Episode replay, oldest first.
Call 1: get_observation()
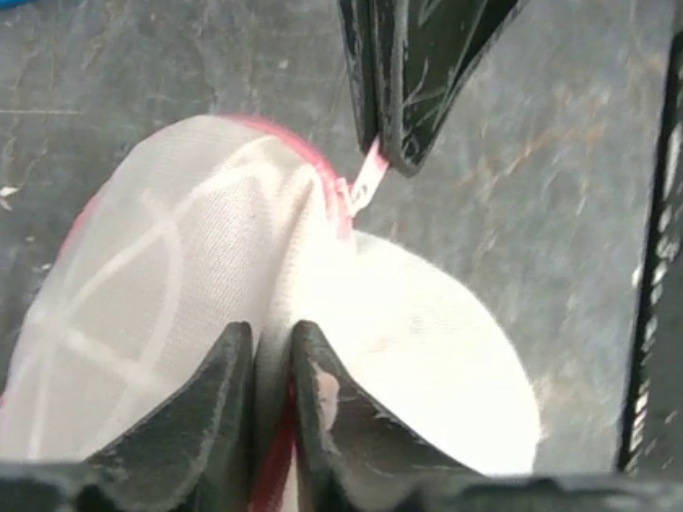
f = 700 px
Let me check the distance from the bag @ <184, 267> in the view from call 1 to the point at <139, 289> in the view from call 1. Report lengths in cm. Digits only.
1.3
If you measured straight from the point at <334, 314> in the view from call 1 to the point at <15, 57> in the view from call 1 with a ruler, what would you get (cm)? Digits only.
27.5
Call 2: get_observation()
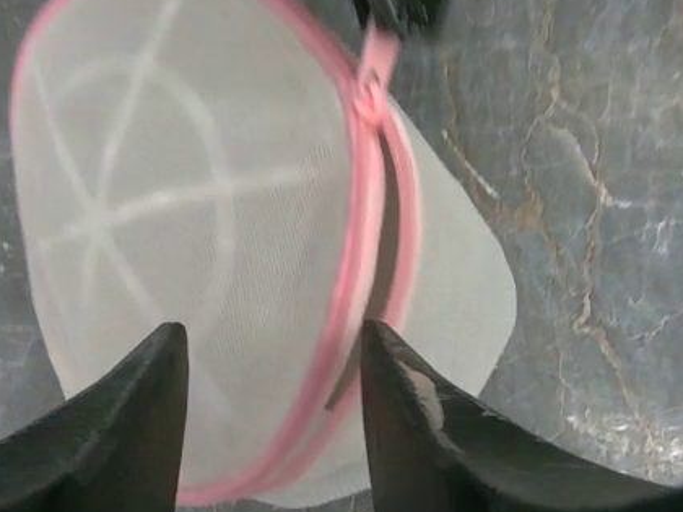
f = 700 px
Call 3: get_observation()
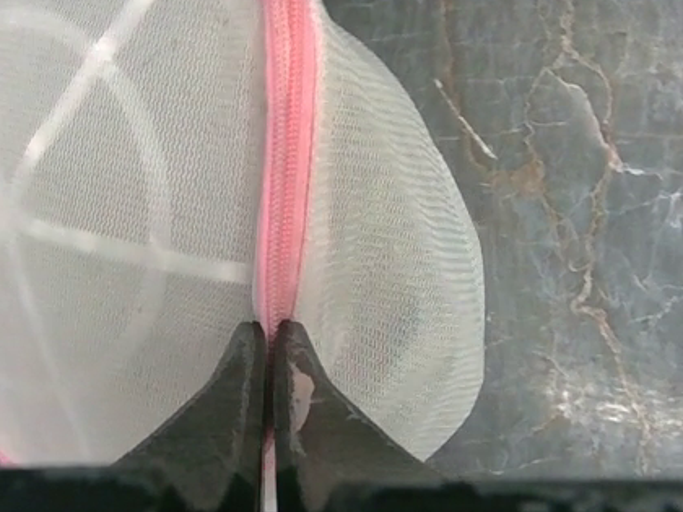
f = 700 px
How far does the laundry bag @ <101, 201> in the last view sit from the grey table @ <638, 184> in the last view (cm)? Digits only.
17.2
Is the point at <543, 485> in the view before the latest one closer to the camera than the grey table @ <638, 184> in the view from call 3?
Yes.
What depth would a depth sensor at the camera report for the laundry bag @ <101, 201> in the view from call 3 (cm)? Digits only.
14.9
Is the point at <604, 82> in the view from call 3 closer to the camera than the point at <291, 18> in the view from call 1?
Yes.
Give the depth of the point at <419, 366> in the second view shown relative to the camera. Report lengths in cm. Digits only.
11.7
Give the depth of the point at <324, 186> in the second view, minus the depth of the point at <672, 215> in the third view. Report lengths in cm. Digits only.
-7.4
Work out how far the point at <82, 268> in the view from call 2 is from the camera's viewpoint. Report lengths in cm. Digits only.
19.4
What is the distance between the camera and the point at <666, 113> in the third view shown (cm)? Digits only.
23.4
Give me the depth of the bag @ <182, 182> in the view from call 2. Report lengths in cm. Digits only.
17.7
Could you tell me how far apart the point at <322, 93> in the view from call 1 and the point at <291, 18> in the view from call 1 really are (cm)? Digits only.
4.8
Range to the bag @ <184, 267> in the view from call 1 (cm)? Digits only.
16.7
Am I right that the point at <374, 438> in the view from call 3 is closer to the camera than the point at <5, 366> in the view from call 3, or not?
Yes.
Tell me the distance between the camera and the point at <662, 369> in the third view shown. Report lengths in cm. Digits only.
23.9
